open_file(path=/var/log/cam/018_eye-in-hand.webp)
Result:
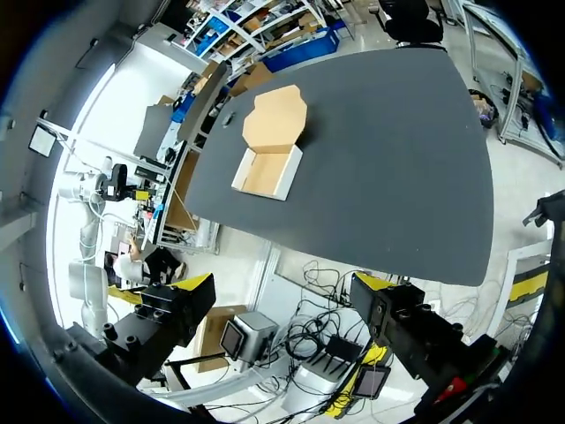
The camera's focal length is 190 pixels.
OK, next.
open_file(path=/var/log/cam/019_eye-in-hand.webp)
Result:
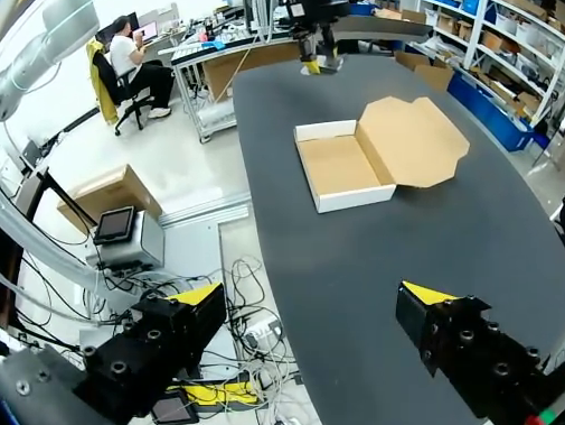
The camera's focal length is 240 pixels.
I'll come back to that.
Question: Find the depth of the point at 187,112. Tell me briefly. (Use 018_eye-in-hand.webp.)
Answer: Roughly 1.665 metres from the viewpoint.

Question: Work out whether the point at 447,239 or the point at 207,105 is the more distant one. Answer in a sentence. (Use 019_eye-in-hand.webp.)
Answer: That would be the point at 207,105.

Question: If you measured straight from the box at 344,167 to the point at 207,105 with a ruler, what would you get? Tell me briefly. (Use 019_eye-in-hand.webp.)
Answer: About 1.576 metres.

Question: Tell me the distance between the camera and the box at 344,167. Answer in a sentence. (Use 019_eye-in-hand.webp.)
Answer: Its depth is about 0.455 metres.

